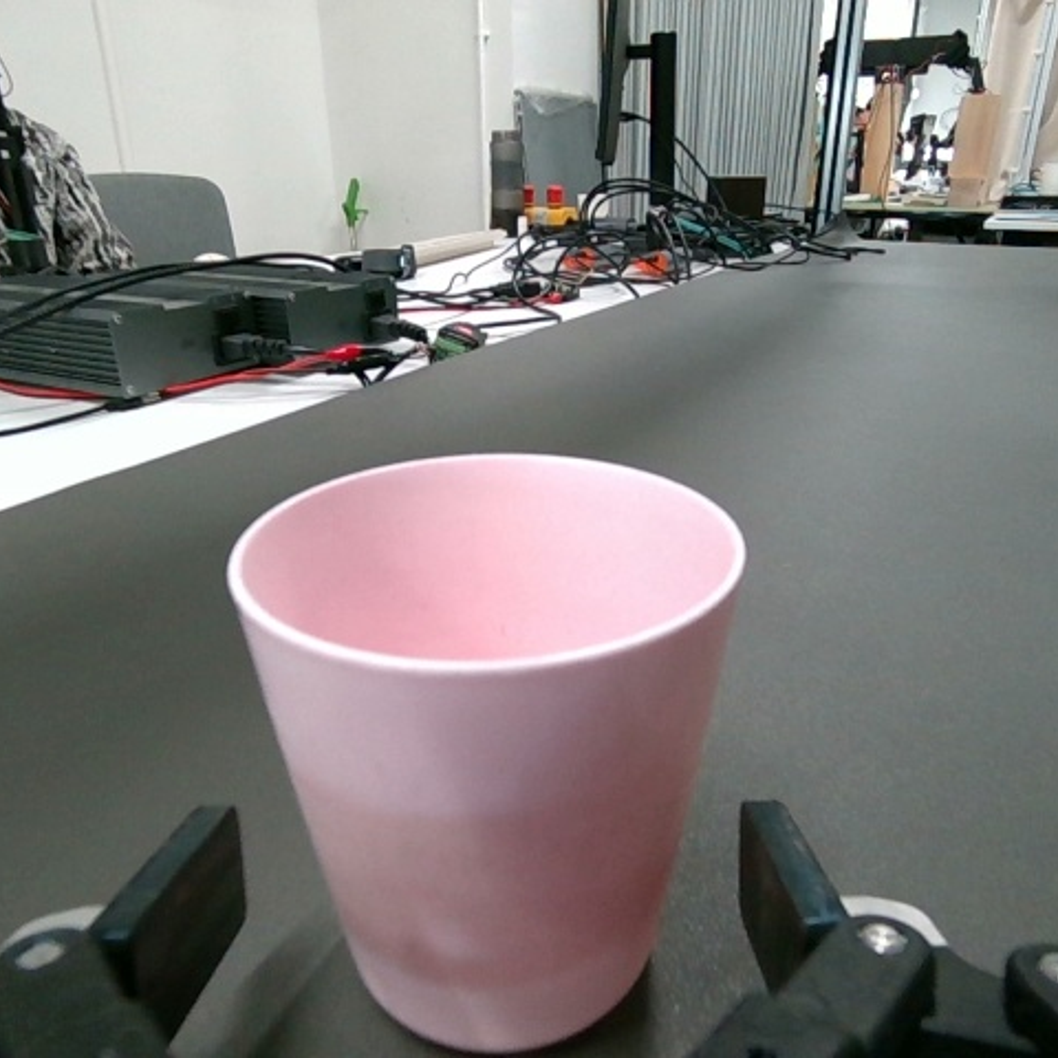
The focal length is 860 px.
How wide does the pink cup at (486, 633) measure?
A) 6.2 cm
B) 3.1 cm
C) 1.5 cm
A

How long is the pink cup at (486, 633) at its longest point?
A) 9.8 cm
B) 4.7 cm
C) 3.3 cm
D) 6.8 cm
A

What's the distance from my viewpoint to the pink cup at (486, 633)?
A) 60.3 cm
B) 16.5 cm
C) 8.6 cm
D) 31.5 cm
B

